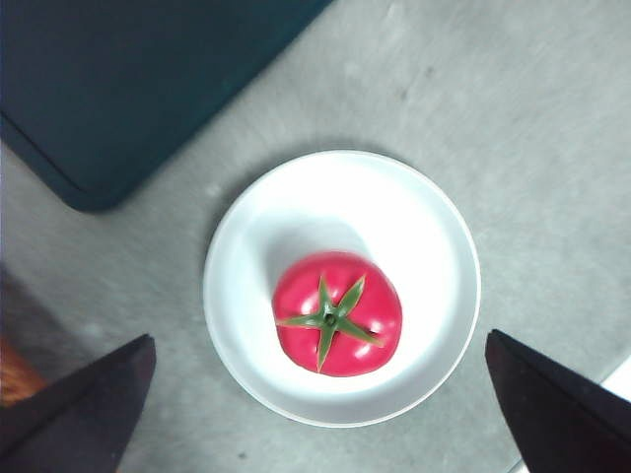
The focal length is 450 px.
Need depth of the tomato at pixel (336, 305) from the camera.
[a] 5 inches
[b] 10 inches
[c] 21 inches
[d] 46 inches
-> [b] 10 inches
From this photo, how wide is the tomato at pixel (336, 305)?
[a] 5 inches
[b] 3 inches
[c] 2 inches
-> [b] 3 inches
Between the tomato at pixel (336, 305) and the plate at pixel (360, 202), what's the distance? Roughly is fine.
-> 3 inches.
